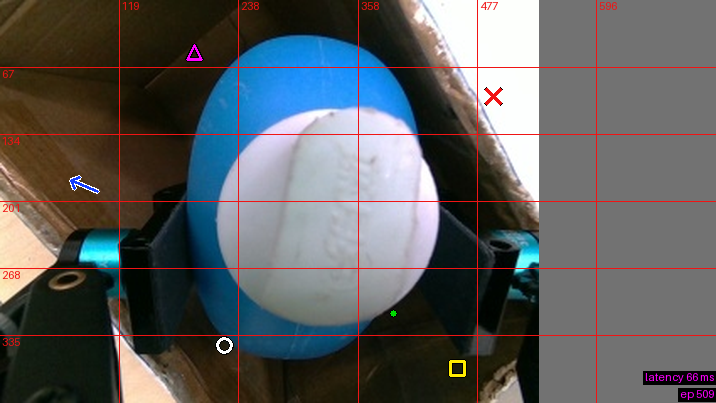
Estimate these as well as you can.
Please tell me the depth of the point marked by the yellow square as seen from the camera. 0.105 m
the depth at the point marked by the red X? 0.229 m
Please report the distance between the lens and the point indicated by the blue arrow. 0.104 m
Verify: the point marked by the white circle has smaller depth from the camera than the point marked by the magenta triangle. yes
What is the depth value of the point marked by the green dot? 0.144 m
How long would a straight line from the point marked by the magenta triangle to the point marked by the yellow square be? 0.214 m
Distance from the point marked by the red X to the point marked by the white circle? 0.221 m
